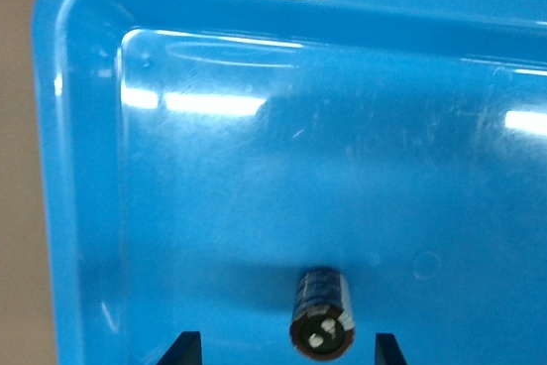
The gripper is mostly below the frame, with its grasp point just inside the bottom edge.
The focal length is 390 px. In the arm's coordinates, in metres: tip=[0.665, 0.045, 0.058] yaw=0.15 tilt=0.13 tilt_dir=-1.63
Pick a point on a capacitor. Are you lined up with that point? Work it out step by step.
Capacitor: pixel (320, 312)
Spot straight below the gripper: (289, 343)
Error right in the image ≈ 0.013 m
Error up in the image ≈ 0.015 m
Image right, in the arm's axes = (cos(yaw), sin(yaw)) = (cos(0.15), sin(0.15)) = (0.989, 0.149)
Image up, in the arm's axes = (-sin(yaw), cos(yaw)) = (-0.149, 0.989)
Move = error right × image right + error up × image up = 0.013 × (0.989, 0.149) + 0.015 × (-0.149, 0.989) = (0.011, 0.017) m
New position = tip + move = (0.665, 0.045) + (0.011, 0.017) = (0.676, 0.062) m
Length of the move = √(0.011² + 0.017²) = 0.02025 m
Lined up (within 0.02 m)? 0.02025 ≥ 0.02, so no
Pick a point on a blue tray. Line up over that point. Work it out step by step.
Blue tray: pixel (81, 173)
Spot straight below the gripper: (289, 343)
Error right in the image ≈ -0.101 m
Error up in the image ≈ 0.078 m
Image right, in the arm's axes = (cos(yaw), sin(yaw)) = (cos(0.15), sin(0.15)) = (0.989, 0.149)
Image up, in the arm's axes = (-sin(yaw), cos(yaw)) = (-0.149, 0.989)
Move = error right × image right + error up × image up = -0.101 × (0.989, 0.149) + 0.078 × (-0.149, 0.989) = (-0.112, 0.062) m
New position = tip + move = (0.665, 0.045) + (-0.112, 0.062) = (0.553, 0.107) m
Length of the move = √((-0.112)² + 0.062²) = 0.128 m
Lined up before moving (within 0.02 m)? 0.128 ≥ 0.02, so no
